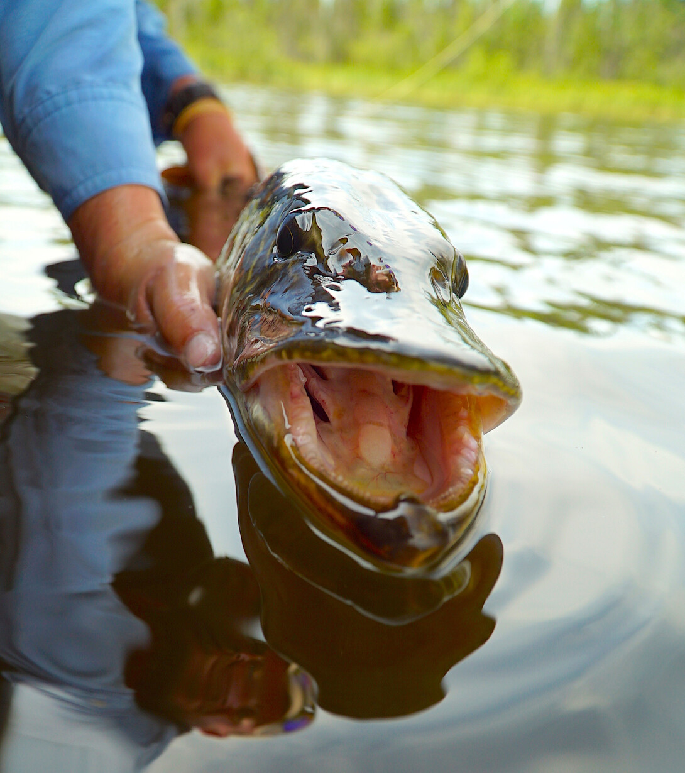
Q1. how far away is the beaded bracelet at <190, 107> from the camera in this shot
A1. 1115 millimeters

